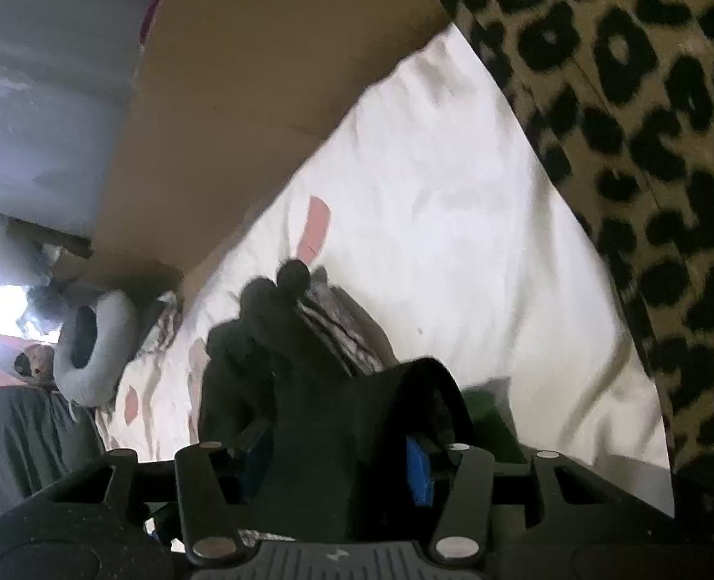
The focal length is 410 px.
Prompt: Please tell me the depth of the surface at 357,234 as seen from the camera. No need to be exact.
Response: around 30 cm

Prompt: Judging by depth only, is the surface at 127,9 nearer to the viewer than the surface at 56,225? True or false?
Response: true

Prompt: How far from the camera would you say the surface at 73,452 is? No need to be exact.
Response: around 73 cm

